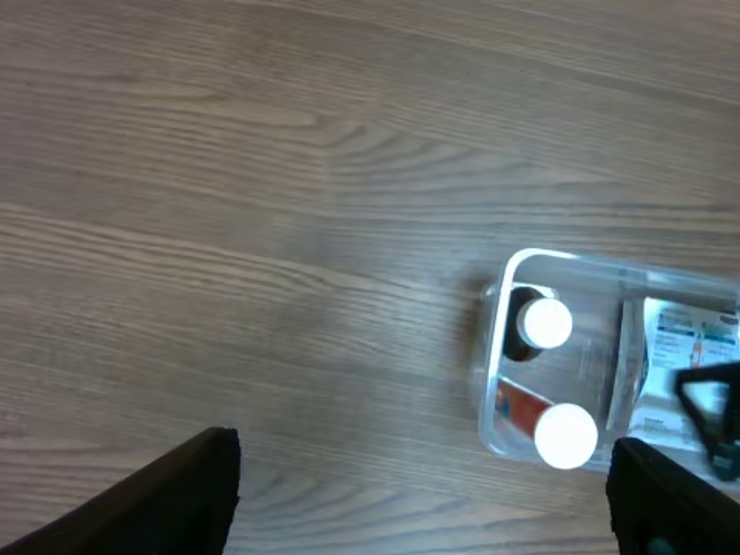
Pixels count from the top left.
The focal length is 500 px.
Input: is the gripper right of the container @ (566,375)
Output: nope
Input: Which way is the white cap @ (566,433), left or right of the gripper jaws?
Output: right
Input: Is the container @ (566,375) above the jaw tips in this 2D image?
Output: yep
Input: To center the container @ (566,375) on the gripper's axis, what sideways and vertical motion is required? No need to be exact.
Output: 12 centimeters right, then 18 centimeters down
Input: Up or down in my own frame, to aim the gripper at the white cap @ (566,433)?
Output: down
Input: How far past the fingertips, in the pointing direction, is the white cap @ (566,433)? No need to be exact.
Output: 13 centimeters
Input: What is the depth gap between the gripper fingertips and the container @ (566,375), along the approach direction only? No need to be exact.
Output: 26 centimeters
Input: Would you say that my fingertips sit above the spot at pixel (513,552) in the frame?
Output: yep
